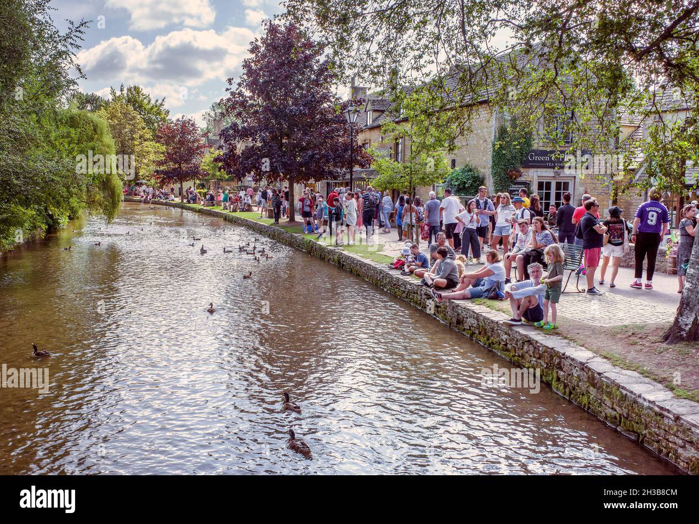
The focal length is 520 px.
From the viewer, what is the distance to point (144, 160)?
58.0m

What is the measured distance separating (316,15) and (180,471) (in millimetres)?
7653

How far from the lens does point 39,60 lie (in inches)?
639

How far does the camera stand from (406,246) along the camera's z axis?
524 inches

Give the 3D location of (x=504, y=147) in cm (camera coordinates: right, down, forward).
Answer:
(730, -542, 2436)

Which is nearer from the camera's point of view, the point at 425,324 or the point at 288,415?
the point at 288,415

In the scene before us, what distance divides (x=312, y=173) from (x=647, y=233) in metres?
18.6

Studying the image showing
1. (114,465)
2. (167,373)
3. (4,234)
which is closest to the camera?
(114,465)

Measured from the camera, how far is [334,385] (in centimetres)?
709

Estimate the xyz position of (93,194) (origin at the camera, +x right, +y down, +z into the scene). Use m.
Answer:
(-11.92, -3.15, 23.98)

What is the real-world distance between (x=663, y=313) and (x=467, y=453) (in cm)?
534

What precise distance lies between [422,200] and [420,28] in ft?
66.8

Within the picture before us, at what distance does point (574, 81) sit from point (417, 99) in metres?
3.20

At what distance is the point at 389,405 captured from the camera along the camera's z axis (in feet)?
21.3

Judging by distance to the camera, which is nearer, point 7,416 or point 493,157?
point 7,416

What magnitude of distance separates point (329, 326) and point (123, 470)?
208 inches

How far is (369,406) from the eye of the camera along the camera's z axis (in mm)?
6450

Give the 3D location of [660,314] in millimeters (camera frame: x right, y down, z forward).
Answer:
(5177, 872, 8594)

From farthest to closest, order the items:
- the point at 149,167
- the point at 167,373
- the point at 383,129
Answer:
the point at 149,167 > the point at 383,129 > the point at 167,373

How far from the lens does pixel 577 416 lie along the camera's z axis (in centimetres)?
620

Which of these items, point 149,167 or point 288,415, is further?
point 149,167

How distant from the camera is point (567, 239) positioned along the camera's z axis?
40.6ft
